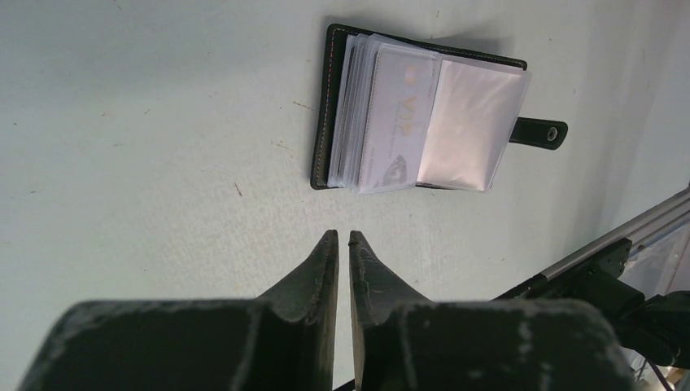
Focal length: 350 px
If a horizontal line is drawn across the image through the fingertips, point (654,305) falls below it.
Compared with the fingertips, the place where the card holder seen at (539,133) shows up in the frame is higher.
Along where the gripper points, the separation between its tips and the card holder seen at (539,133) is 12.0 cm.
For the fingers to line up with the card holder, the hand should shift 14.6 cm to the right.
